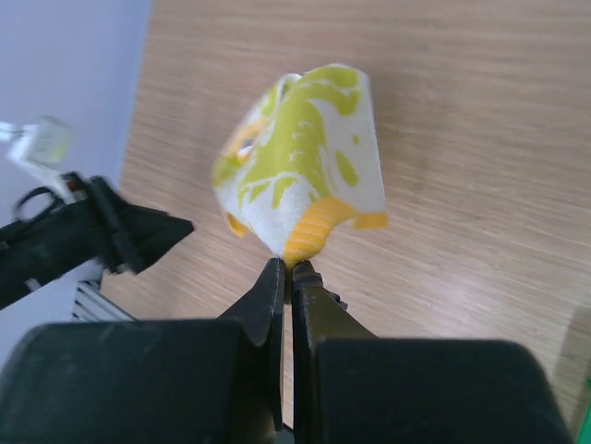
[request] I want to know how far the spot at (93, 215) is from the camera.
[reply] Approximately 32.6 centimeters.
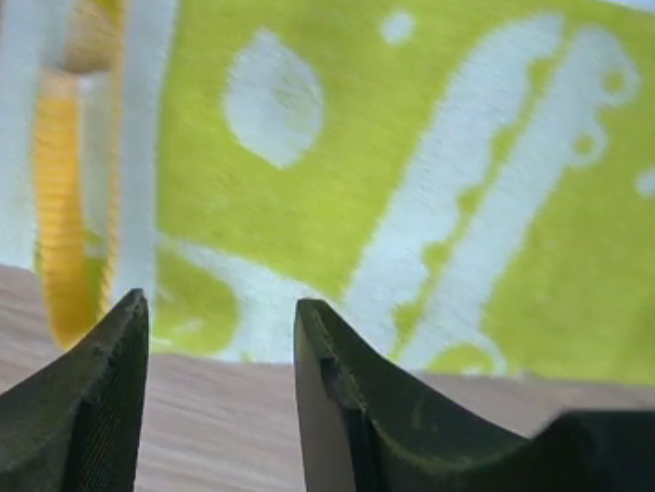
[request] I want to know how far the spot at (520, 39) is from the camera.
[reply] Approximately 21.5 centimeters.
